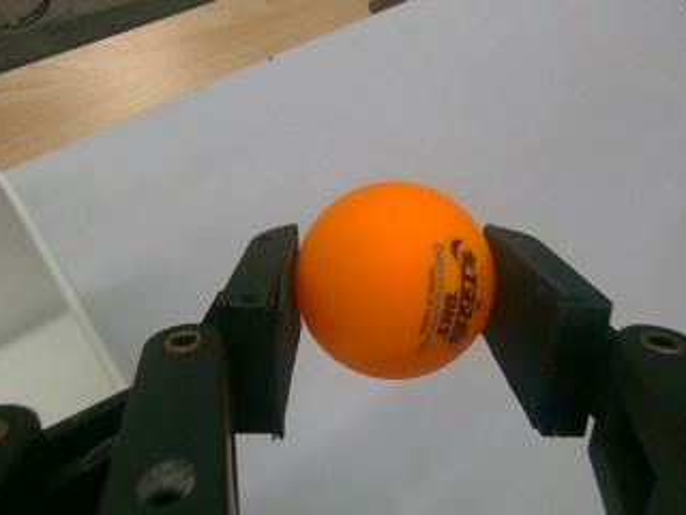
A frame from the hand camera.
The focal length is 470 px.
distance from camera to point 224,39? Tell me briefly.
374 mm.
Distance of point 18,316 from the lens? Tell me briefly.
Roughly 212 mm from the viewpoint.
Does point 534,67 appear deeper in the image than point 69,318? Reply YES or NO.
YES
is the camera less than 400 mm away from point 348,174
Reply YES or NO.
YES
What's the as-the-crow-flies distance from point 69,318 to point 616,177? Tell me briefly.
The distance is about 352 mm.
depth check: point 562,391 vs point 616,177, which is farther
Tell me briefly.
Point 616,177 is more distant.
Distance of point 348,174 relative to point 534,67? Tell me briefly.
My estimate is 196 mm.
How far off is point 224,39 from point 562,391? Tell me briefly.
Best guess: 382 mm.
